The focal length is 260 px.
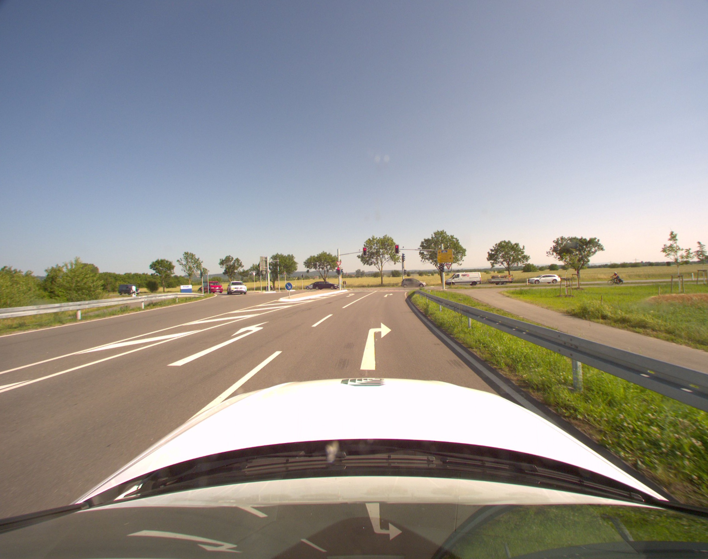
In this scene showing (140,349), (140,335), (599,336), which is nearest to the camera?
(140,349)

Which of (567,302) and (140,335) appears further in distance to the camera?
(567,302)

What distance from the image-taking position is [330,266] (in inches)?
2559

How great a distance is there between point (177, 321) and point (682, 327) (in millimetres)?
21191

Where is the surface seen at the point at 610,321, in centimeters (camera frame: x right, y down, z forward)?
(1337, 227, 1406)

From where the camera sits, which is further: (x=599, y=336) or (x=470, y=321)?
(x=599, y=336)

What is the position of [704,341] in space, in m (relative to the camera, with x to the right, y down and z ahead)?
(13.39, 2.42, 10.29)

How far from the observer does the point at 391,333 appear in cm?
743

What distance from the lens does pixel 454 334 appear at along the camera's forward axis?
6897mm

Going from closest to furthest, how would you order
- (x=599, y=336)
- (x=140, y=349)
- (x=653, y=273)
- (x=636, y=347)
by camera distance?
(x=140, y=349) < (x=636, y=347) < (x=599, y=336) < (x=653, y=273)

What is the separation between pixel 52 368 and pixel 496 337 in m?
9.00

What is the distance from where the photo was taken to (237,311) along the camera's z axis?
13727mm

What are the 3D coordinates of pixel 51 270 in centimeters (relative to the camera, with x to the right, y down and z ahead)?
(-3703, -88, 3187)

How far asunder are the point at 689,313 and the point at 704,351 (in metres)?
7.11

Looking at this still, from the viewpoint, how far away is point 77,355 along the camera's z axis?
562 centimetres

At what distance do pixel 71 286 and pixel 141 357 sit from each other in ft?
120

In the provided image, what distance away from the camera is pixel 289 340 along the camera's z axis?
6.61 m

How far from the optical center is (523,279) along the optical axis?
5969 centimetres

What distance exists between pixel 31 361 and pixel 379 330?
7589 mm

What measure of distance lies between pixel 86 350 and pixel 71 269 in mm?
36515

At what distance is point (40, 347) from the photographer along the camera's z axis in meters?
6.31

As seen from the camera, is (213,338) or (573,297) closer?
(213,338)

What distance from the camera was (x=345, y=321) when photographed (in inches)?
382
